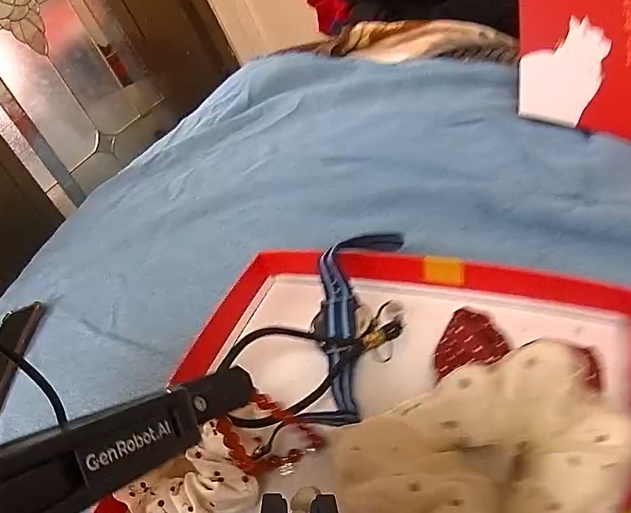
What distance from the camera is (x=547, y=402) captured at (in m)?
0.164

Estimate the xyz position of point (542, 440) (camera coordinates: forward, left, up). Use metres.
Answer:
(0.155, -0.088, -0.064)

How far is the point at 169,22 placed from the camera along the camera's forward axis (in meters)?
0.994

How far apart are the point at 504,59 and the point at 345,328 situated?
44.2 cm

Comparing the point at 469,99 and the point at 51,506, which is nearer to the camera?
the point at 51,506

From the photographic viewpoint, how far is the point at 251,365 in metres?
0.294

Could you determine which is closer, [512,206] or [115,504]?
[115,504]

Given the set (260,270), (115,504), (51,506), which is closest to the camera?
(51,506)

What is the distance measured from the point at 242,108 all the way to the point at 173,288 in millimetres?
345

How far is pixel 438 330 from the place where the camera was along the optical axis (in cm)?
27.0

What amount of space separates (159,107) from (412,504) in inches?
42.18

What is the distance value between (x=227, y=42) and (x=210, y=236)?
0.867m

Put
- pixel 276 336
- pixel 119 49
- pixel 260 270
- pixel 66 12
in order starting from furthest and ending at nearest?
pixel 119 49 → pixel 66 12 → pixel 260 270 → pixel 276 336

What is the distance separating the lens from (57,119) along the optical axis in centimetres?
85.7

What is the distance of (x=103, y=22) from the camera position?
88.2 centimetres

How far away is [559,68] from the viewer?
0.400m

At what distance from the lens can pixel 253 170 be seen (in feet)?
1.654

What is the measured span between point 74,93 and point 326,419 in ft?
3.048

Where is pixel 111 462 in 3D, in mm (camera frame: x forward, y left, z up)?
(94, 47, -45)

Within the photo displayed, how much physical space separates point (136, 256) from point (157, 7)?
0.812 meters

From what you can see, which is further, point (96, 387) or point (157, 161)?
point (157, 161)

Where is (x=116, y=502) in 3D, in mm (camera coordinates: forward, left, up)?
(223, 114, -134)

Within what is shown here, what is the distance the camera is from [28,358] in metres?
0.388
